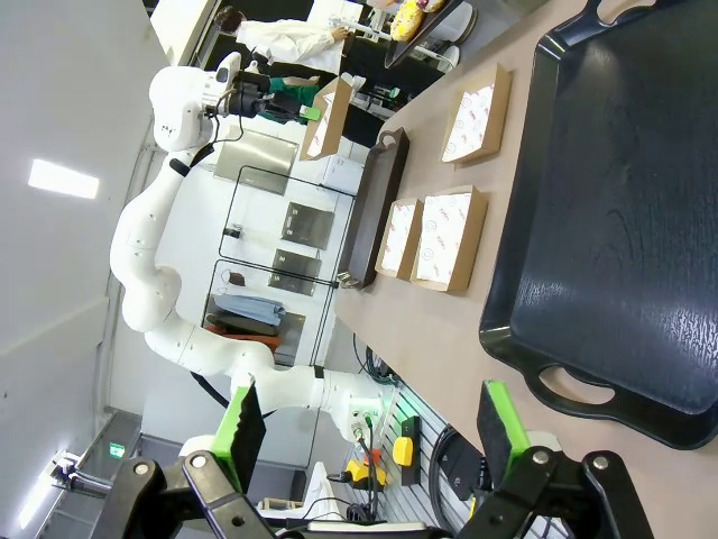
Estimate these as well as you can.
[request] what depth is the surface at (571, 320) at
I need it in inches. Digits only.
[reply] 12.7
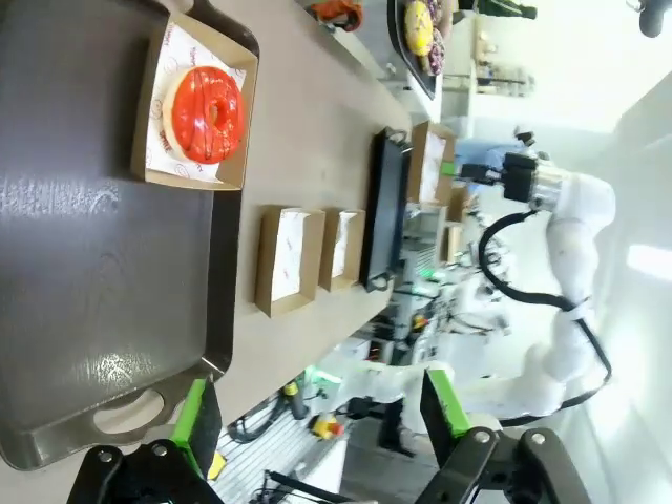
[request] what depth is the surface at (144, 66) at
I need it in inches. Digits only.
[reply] 10.9
